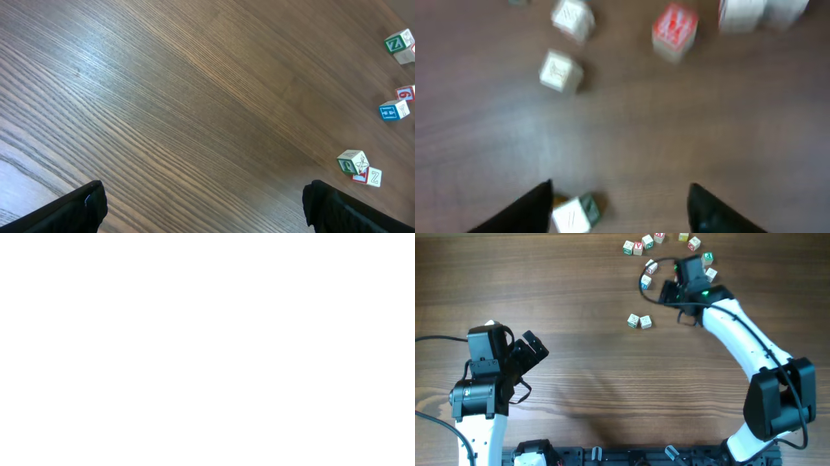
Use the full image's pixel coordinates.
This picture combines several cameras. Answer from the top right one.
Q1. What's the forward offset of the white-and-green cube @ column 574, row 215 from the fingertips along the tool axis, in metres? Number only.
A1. 0.065

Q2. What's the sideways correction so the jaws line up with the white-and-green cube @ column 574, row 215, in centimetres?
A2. 4.3 left

